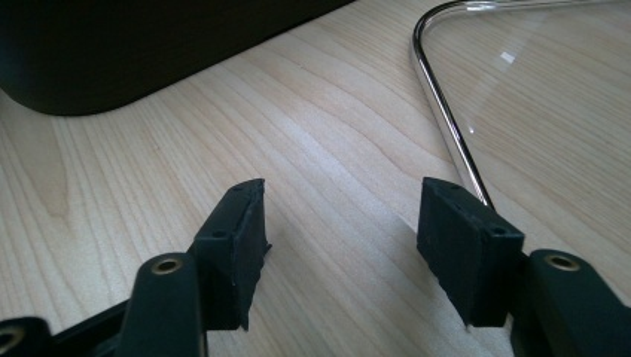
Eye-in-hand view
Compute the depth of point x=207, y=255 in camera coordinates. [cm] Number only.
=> 6.1
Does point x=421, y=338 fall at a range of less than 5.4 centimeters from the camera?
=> Nope.
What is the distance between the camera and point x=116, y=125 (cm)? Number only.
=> 13.4
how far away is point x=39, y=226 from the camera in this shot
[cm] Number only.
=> 11.1
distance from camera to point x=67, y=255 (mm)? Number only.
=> 105
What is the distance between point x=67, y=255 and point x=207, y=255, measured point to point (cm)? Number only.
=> 7.6
